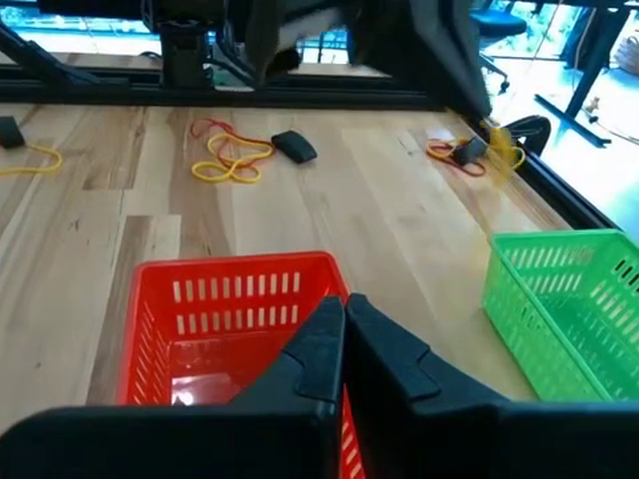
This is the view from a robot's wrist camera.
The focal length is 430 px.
In camera coordinates, point 597,290 has a depth of 32.9 centimeters.
Measured point to point, point 545,226 and the red basket at 226,319 are 31.5 centimeters apart.
The camera is separated from the red basket at 226,319 by 26.5 centimeters.
The range from the camera to point 545,226 is 41.5 centimeters.
From the viewpoint of this photo, point 477,96 is 22.6 centimeters away.
Comparing how far point 557,160 and point 613,361 are from the camera, the farther is point 557,160.
The photo places point 579,59 at a depth of 321.8 centimeters.
Relative to the camera, point 264,165 sits at a depth of 44.0 centimeters.
